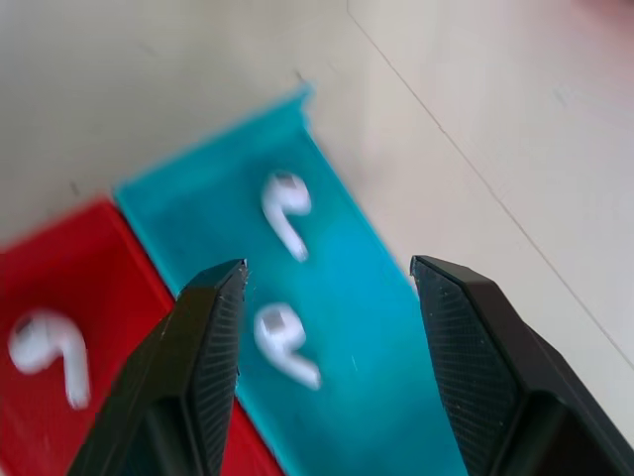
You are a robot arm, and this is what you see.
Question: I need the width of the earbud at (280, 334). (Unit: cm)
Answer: 1.6 centimeters.

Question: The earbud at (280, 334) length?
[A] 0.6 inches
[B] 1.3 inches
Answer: [B]

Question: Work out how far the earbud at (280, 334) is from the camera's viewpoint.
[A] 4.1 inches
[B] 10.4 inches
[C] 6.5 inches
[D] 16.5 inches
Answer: [C]

